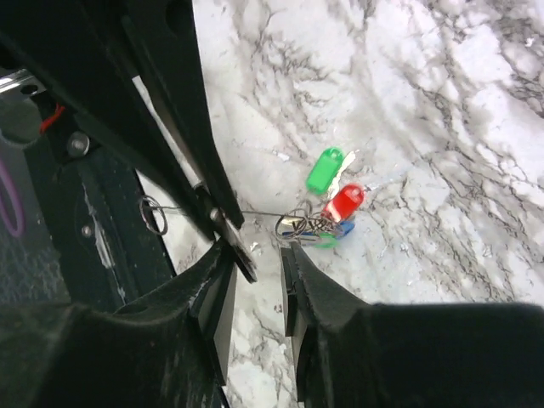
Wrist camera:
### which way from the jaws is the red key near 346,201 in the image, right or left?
right

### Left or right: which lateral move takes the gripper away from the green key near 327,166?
left

